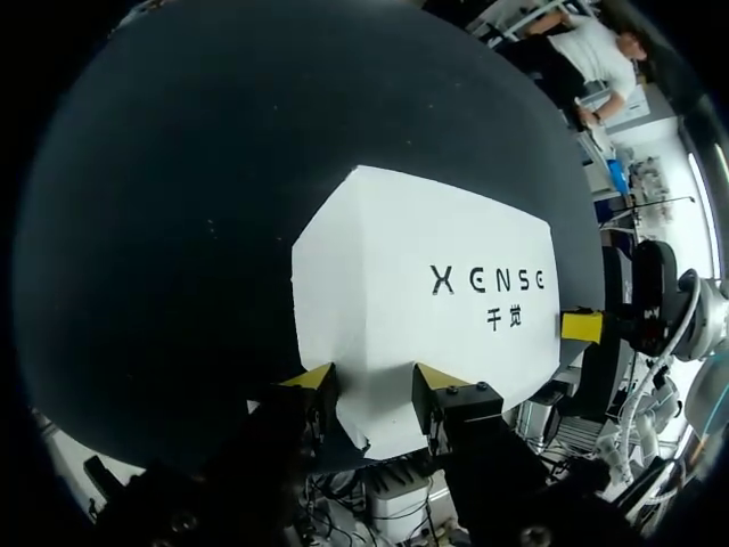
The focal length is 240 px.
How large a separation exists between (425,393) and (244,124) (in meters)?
0.20

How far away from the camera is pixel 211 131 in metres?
0.12

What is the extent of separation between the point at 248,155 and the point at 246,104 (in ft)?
0.17

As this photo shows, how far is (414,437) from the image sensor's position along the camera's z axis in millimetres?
115

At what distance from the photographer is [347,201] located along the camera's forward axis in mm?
115

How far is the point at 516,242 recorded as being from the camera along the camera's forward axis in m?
0.16

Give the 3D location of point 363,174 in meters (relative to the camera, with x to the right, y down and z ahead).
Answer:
(-0.006, -0.055, 0.115)

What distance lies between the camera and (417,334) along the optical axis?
11.6 cm

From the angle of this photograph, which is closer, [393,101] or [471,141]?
[393,101]

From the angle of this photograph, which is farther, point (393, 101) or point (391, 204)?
point (393, 101)

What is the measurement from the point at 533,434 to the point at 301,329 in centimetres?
176.2

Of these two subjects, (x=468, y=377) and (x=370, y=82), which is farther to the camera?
(x=370, y=82)

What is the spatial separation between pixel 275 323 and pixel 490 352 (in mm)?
135

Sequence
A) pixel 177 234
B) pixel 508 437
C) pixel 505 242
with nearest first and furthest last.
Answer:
pixel 508 437
pixel 177 234
pixel 505 242

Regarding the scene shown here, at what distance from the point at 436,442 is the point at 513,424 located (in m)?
1.82

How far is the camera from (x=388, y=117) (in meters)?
0.17

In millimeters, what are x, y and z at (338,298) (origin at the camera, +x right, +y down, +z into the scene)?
(-17, 8, 114)

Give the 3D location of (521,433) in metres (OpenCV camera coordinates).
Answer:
(1.008, 1.049, 1.186)

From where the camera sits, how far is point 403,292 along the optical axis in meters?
0.12

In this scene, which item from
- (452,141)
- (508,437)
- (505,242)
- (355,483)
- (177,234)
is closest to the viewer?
(508,437)

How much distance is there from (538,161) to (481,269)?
294 millimetres

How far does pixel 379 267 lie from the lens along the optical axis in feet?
0.36

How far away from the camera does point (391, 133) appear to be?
0.560ft
